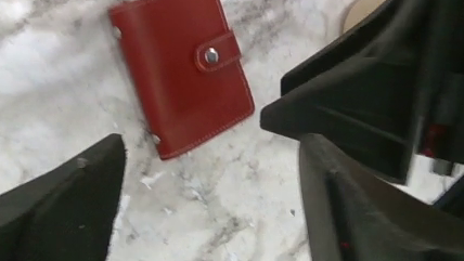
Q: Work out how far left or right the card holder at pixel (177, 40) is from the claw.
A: Left 2.8 cm
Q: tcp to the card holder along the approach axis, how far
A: 13.6 cm
